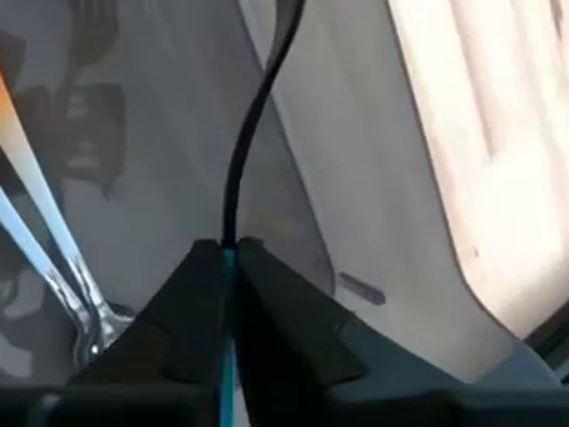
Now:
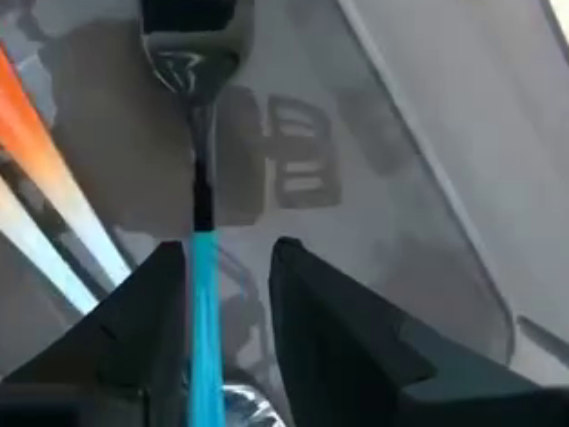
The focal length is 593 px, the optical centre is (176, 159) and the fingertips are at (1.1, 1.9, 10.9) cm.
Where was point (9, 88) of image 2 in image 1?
out of view
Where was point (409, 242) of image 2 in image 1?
[262, 190]
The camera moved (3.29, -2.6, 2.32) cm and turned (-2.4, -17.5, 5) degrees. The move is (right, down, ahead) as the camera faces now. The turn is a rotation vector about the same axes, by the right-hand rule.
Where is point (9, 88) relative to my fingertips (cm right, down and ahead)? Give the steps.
In image 1: out of view, so can't triangulate
Depth by eye: about 13.3 cm
Right of the camera = (x - centre x) * depth / focal length = (9 - 176) * 13.3 / 593 = -3.7 cm
Down from the camera = (y - centre y) * depth / focal length = (88 - 159) * 13.3 / 593 = -1.6 cm
From the fingertips = (right, down, depth) - fingertips = (-3.7, -1.6, 13.3) - (1.1, 1.9, 10.9) = (-4.8, -3.5, 2.4) cm
Would the fingertips close on that exact spot? no
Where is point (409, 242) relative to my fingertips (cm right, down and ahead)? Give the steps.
In image 1: (262, 190)
Lens distortion: small
Without the rotation = (262, 190) rotated by (2.4, 17.5, -5) degrees = (463, 150)
Disparity in y = 150 - 242 = -92 px
Pixels from centre = 150 - 159 = -9 px
Depth = (focal length * move down - pixels from centre * move ahead) / disparity = (593 * (-2.6) - (-9) * 2.32) / (-92) = (-1541.8 - (-20.88)) / (-92) = -1520.92 / (-92) = 16.5 cm
Right of the camera = (x - centre x) * depth / focal length = (409 - 176) * 16.5 / 593 = 6.5 cm
Down from the camera = (y - centre y) * depth / focal length = (242 - 159) * 16.5 / 593 = 2.3 cm
From the fingertips = (right, down, depth) - fingertips = (6.5, 2.3, 16.5) - (1.1, 1.9, 10.9) = (5.4, 0.4, 5.6) cm
Would the fingertips close on that exact spot? no
